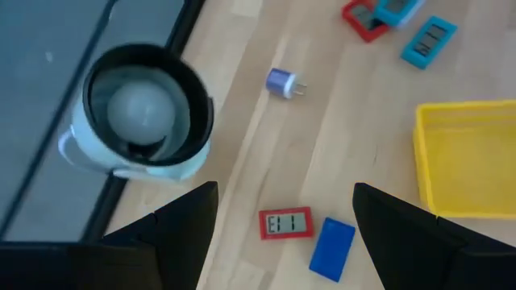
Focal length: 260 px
how far the red flat block at [287, 224] from gripper fingers
(in inches) Leave out the unit. -> 8.4
